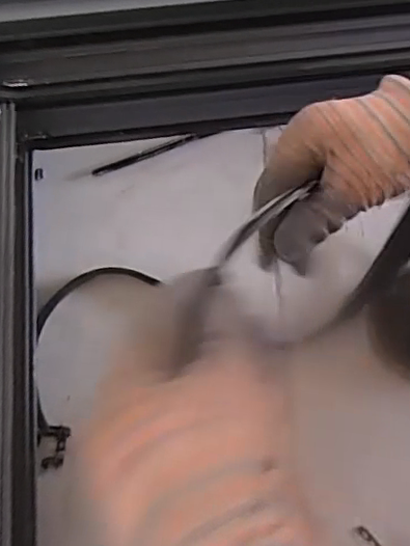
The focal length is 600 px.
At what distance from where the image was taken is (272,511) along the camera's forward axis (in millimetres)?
193

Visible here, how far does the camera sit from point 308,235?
13.16 inches

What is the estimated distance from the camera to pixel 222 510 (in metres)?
0.191

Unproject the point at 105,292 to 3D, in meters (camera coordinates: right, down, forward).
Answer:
(-0.086, 0.013, 0.530)

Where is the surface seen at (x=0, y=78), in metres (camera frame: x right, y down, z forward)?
(-0.144, -0.136, 0.401)

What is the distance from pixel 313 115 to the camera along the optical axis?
1.060ft

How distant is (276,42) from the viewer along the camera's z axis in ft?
1.335

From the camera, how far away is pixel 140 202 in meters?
0.553

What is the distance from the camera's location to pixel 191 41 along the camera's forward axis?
0.398 m

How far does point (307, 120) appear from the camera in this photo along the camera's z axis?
0.324m

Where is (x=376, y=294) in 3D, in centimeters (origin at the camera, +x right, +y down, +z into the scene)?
(14.0, 1.3, 50.9)

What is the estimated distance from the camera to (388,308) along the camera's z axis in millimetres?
501
